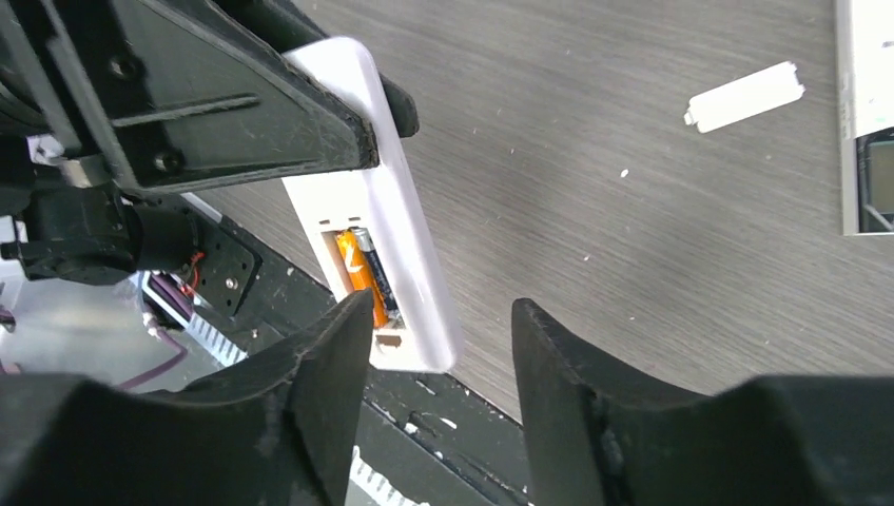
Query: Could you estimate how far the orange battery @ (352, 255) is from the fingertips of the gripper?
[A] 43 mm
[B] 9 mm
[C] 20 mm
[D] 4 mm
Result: [A]
